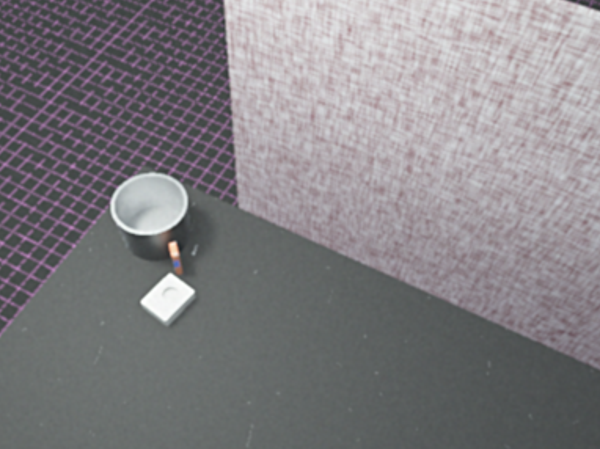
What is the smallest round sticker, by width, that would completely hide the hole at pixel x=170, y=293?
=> 0.03 meters
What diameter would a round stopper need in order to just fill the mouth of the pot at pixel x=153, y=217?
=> 0.12 meters
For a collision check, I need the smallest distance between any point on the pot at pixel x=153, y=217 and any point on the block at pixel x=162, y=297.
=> 0.04 meters
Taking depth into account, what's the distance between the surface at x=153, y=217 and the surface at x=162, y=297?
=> 0.18 meters
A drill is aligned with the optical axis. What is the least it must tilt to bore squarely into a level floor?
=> 36 deg
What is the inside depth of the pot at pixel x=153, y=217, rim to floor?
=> 0.08 meters
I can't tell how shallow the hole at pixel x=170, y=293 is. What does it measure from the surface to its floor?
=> 0.01 meters
